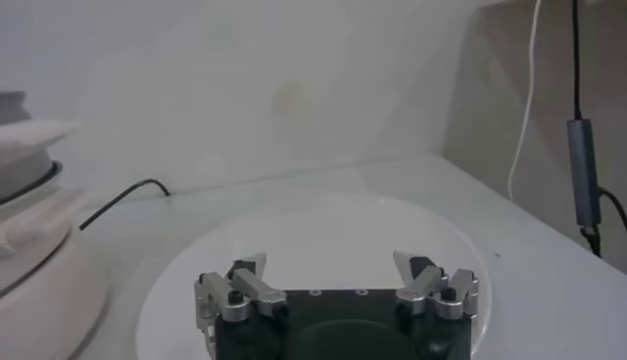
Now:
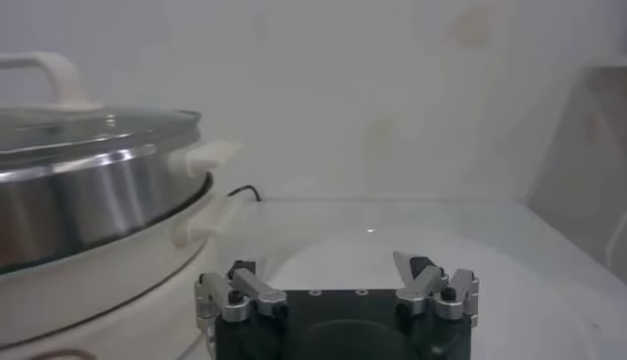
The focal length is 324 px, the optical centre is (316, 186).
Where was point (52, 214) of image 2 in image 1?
out of view
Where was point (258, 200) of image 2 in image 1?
[166, 194]
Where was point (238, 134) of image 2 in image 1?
[129, 123]
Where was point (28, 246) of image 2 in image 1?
out of view
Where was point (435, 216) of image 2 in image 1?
[353, 179]
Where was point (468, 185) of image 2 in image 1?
[384, 144]
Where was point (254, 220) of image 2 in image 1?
[161, 215]
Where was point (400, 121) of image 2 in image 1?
[304, 86]
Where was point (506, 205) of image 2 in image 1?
[422, 158]
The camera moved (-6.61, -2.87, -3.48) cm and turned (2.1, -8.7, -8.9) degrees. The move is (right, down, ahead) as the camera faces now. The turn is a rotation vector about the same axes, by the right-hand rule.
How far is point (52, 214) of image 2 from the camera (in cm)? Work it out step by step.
Match in image 1: out of view, so can't triangulate
Depth: about 21.2 cm
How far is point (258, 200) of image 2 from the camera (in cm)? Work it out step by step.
Match in image 1: (166, 194)
Lens distortion: small
Without the rotation = (166, 194) rotated by (-2.1, 8.7, 8.9) degrees = (222, 187)
Parallax in x = 222 - 258 = -36 px
Pixels from centre = 222 - 316 = -94 px
Depth = (focal length * move right - pixels from centre * move ahead) / parallax = (324 * (-6.61) - (-94) * (-3.48)) / (-36) = (-2141.64 - 327.12) / (-36) = -2468.76 / (-36) = 68.6 cm
